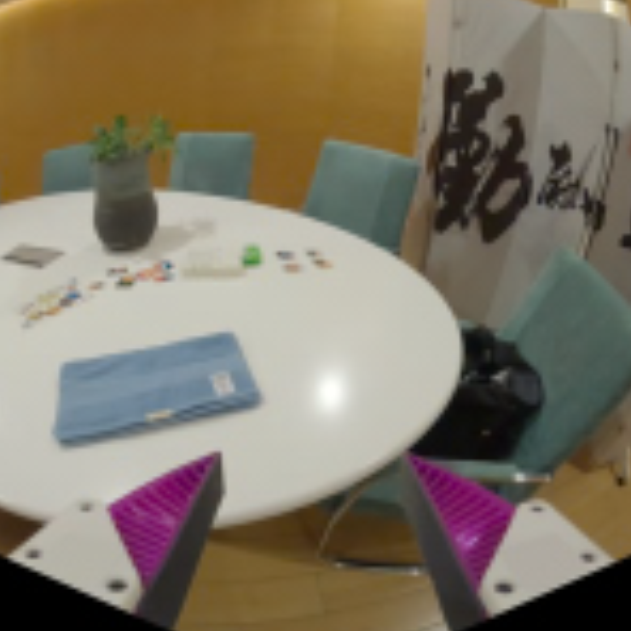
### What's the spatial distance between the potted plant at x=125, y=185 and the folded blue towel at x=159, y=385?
Around 630 millimetres.

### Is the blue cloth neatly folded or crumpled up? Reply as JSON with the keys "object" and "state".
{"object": "blue cloth", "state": "neatly folded"}

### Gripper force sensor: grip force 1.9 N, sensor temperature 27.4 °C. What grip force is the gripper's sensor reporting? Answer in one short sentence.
The sensor reports a grip force of 1.9 N.

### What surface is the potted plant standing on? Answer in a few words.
A round white table.

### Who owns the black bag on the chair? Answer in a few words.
Can't tell from the photo.

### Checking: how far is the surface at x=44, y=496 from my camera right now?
Around 364 millimetres.

